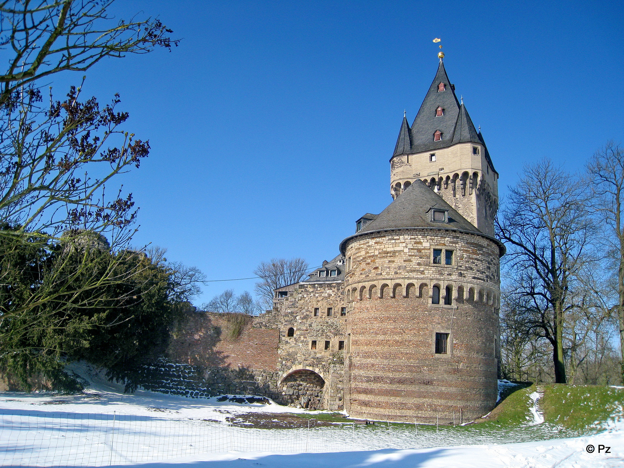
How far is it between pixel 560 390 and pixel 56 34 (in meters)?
21.4

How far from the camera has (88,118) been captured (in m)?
6.70

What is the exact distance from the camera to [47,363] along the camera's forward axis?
19.1 metres

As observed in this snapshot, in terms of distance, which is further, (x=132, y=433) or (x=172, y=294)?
(x=172, y=294)

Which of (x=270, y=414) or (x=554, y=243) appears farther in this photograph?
(x=554, y=243)

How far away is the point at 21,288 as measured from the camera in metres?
16.5

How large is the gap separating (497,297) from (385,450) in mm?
12200

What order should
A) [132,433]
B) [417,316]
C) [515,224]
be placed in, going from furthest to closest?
[515,224] → [417,316] → [132,433]

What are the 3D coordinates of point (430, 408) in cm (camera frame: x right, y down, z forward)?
(463, 682, 1858)

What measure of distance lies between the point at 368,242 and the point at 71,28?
16555mm

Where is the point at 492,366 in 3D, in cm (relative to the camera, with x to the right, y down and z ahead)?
(781, 572, 2052)

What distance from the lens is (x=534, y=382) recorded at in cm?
2364

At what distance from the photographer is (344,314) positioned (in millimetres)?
25281

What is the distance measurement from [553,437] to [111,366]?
62.5ft

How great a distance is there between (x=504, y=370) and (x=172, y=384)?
2186cm

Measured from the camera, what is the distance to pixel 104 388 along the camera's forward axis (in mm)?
22188

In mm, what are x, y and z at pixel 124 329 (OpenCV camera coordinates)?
(-8709, 4460, 22078)

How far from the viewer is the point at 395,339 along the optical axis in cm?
1950

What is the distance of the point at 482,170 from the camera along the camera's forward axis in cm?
2830

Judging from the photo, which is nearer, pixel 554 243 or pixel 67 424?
pixel 67 424

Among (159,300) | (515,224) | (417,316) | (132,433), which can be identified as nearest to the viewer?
(132,433)

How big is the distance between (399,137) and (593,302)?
15705mm

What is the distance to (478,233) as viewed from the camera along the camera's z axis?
68.1 feet
